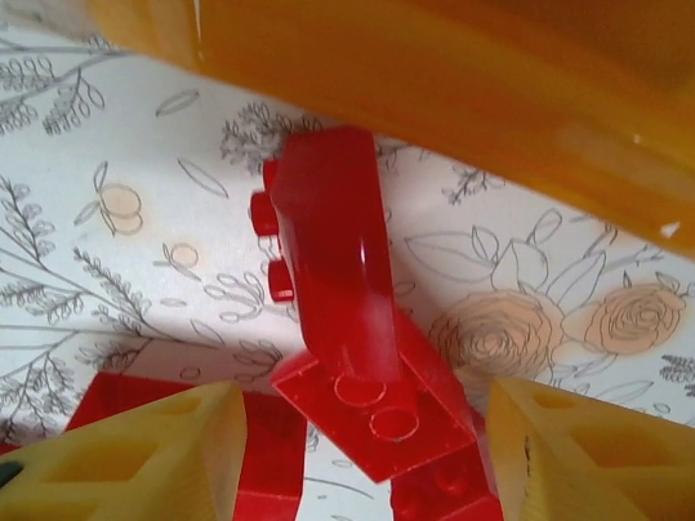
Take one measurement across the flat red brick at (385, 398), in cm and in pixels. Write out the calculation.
Actual size ~ 3.8 cm
Edges: (319, 428), (450, 370)
Size in the image = sqrt((450 - 319)**2 + (428 - 370)**2) = 143 px
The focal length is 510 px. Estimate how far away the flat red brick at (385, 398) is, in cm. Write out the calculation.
Distance = focal length * actual size / size in the image = 510 * 3.8 / 143 = 13.6 cm
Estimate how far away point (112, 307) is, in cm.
13.6
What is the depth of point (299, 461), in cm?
13.6
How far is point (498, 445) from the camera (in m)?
0.09
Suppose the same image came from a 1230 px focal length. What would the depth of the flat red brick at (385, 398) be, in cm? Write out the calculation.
Distance = focal length * actual size / size in the image = 1230 * 3.8 / 143 = 32.7 cm
